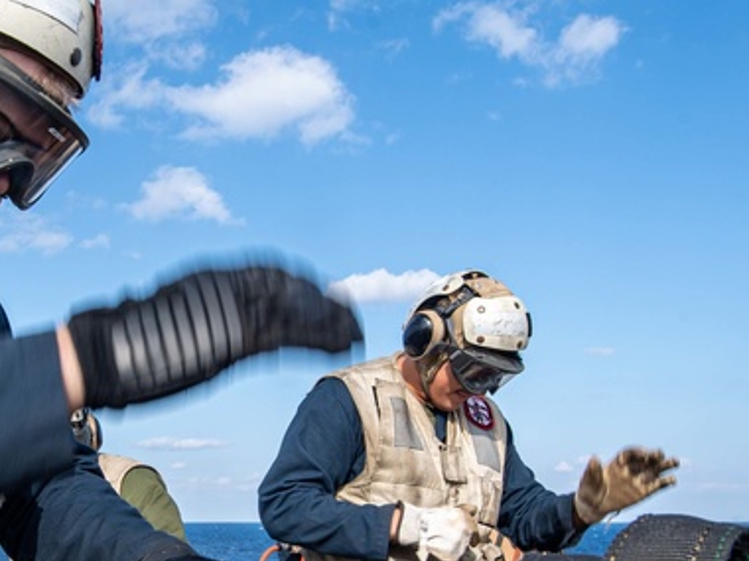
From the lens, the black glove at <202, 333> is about 0.802 meters away.
